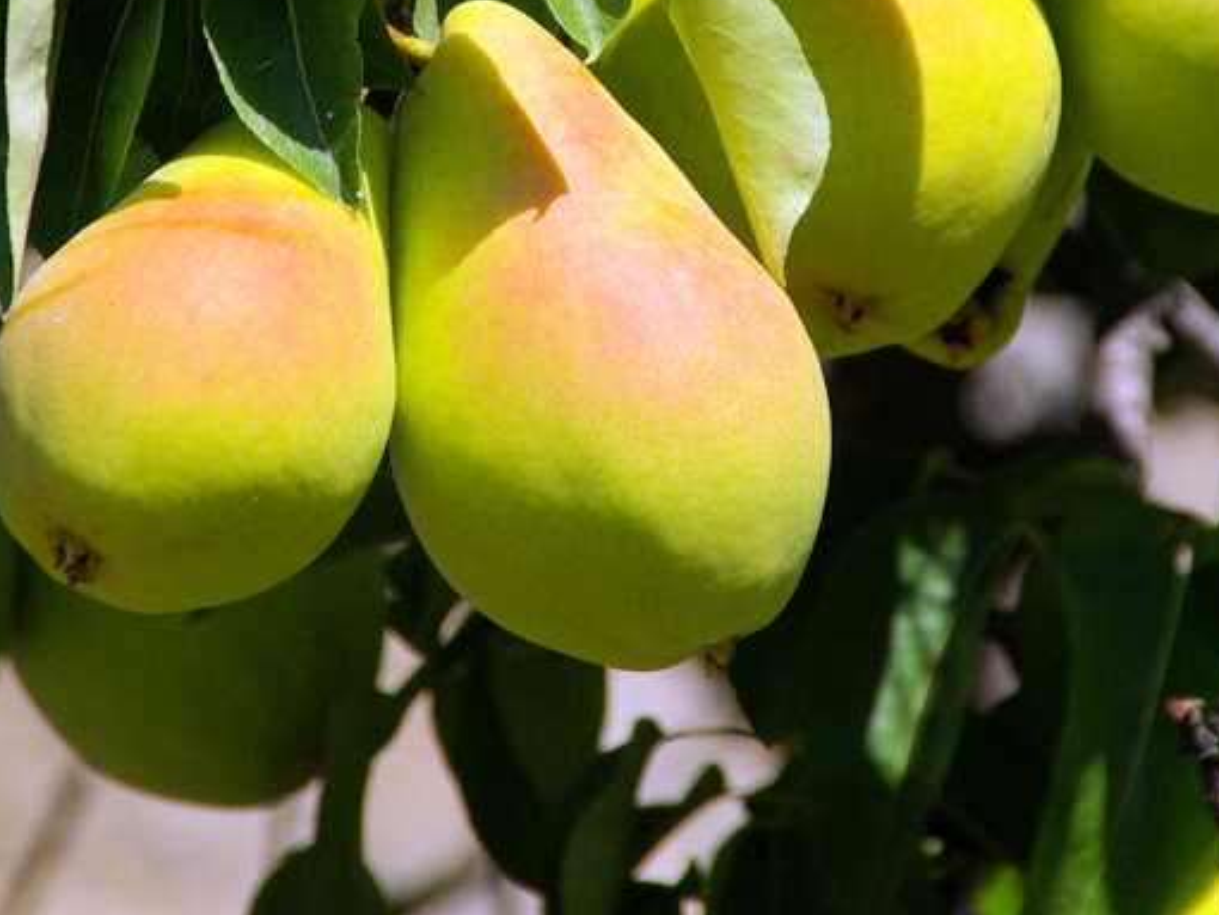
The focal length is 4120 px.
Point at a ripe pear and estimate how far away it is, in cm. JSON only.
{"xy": [586, 369], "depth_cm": 55.3}
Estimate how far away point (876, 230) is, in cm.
60.8
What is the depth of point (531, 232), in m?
0.567
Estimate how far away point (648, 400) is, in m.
0.551
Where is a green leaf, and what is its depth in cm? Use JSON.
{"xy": [892, 686], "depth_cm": 74.2}
